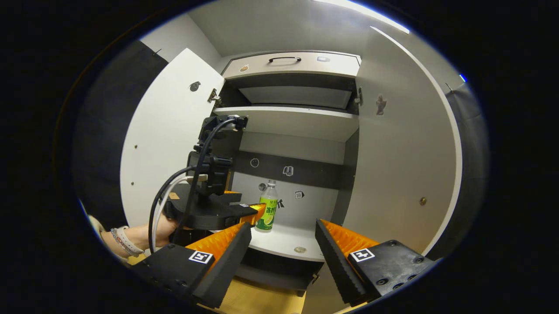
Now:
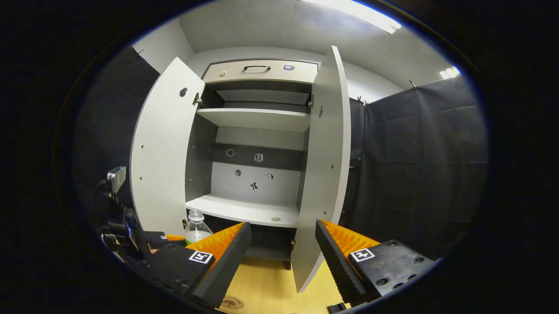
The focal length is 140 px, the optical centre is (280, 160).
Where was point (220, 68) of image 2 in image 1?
[242, 63]
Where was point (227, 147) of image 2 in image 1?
[251, 156]
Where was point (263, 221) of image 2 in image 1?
[284, 251]
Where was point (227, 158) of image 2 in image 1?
[251, 168]
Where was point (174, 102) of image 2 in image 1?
[182, 97]
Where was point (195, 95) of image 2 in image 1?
[212, 91]
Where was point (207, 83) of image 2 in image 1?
[227, 79]
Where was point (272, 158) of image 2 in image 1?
[305, 172]
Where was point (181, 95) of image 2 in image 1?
[193, 89]
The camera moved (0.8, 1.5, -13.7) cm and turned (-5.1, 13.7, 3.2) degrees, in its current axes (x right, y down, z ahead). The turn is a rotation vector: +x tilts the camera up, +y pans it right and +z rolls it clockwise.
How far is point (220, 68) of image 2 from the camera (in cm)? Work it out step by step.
In image 1: (242, 63)
Lens distortion: too large to triangulate
Depth ~ 46.9 cm
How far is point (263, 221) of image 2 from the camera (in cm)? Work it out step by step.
In image 1: (284, 251)
Lens distortion: too large to triangulate
Depth ~ 45.8 cm
